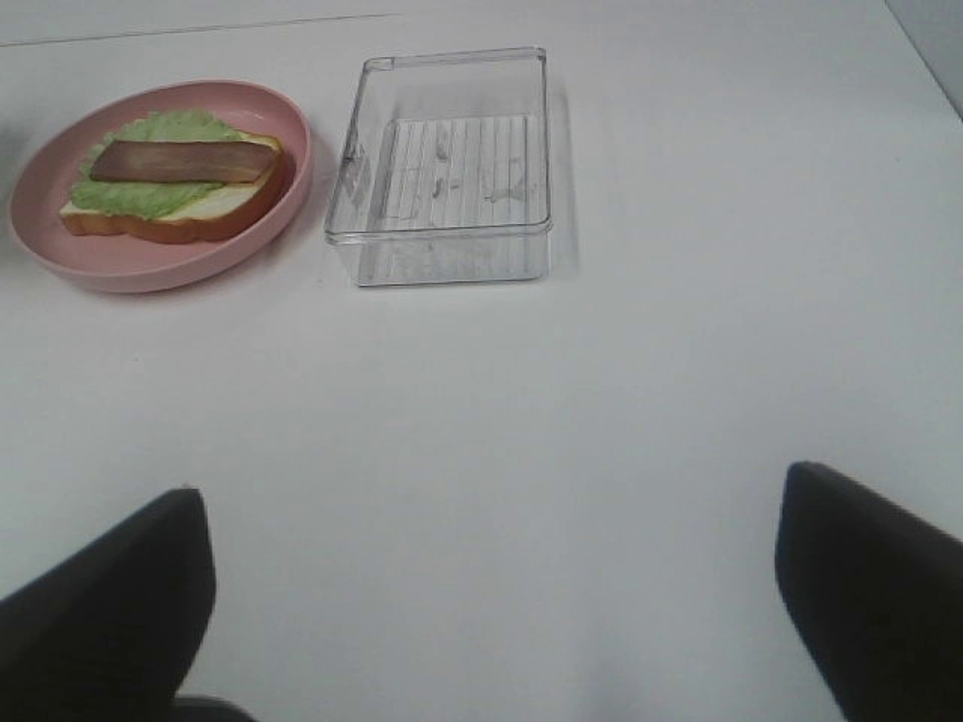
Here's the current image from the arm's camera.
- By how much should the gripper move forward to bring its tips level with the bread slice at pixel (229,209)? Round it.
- 39 cm
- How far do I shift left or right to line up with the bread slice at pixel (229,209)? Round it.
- 15 cm to the left
